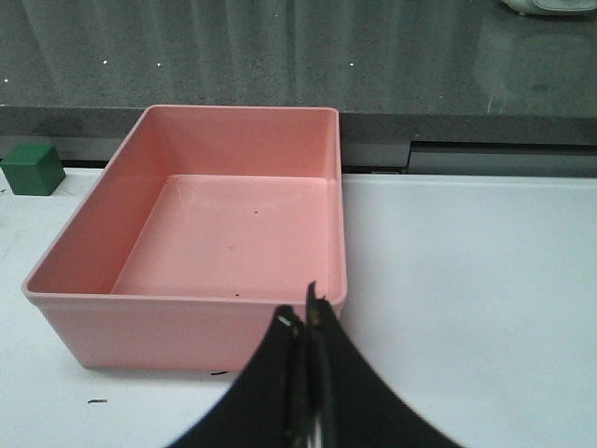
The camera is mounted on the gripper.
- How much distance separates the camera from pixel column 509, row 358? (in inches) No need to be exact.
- 16 in
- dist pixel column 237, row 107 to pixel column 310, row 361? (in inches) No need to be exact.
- 20 in
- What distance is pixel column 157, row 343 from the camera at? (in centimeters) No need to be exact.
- 37 cm
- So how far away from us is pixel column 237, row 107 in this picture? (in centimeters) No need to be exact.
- 57 cm
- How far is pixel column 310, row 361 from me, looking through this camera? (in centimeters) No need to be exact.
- 10 cm
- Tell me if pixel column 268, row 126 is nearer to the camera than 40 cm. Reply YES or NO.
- NO
